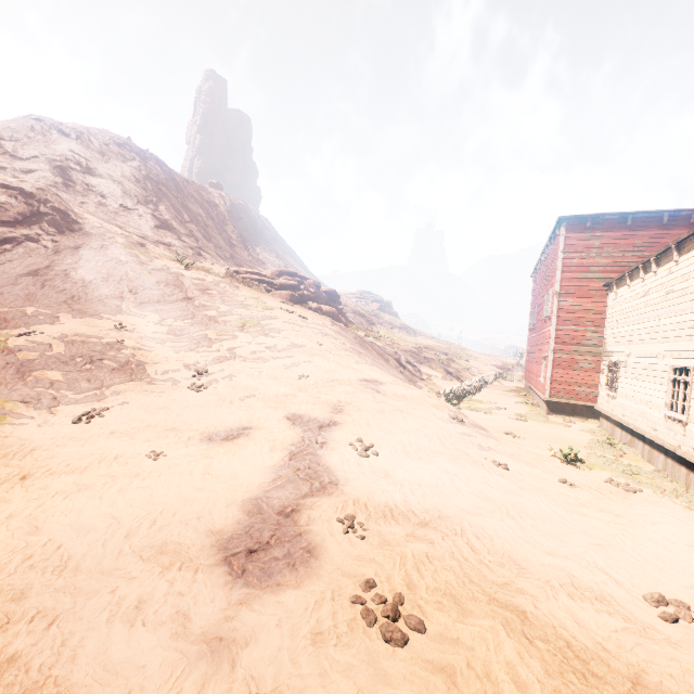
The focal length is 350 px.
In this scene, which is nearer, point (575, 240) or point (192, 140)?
point (575, 240)

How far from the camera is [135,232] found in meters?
26.4

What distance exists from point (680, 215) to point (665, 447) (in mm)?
14006

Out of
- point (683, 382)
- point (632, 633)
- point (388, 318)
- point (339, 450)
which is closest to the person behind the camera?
point (632, 633)

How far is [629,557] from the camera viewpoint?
572 cm

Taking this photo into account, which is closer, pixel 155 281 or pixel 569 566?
pixel 569 566

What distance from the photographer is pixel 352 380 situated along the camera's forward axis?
12.5 metres

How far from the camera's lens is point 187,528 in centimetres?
521

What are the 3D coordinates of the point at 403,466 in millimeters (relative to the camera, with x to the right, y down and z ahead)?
(1243, 2615, 7574)

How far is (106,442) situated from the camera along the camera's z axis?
309 inches

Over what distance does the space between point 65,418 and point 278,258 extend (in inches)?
2492

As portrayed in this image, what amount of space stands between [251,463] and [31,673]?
13.9 ft

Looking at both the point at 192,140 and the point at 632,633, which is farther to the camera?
the point at 192,140

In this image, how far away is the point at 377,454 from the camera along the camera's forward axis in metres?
7.91

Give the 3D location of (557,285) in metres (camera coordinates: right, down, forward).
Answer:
(11.81, -3.43, 19.44)

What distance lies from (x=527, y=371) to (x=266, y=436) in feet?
95.7

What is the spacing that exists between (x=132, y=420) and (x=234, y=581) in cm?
630

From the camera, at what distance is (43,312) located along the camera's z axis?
13500 mm

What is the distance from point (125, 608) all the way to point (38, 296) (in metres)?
15.8

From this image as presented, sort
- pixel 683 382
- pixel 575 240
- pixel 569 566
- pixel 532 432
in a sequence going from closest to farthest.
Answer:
pixel 569 566
pixel 683 382
pixel 532 432
pixel 575 240

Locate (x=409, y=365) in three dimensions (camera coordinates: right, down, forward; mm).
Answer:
(5424, 1651, 30188)

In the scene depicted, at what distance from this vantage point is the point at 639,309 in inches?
529

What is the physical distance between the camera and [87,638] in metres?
3.44
